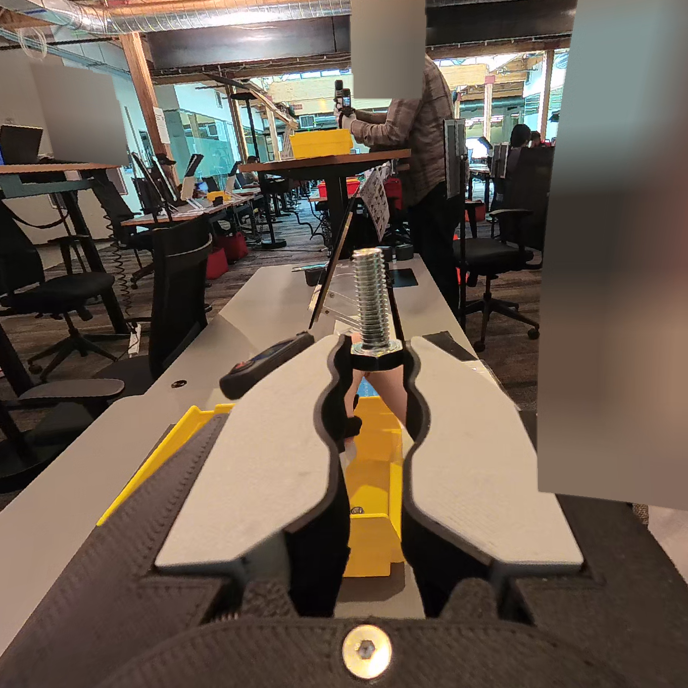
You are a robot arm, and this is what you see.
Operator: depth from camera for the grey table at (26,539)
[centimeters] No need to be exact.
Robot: roughly 54 cm
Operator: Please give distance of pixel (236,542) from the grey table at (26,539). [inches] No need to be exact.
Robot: roughly 25 in
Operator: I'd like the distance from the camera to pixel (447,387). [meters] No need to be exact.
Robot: roughly 0.10 m
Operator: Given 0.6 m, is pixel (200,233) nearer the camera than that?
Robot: no
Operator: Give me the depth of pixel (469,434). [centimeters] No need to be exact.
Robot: roughly 8 cm
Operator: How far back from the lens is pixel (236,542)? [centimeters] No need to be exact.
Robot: roughly 7 cm
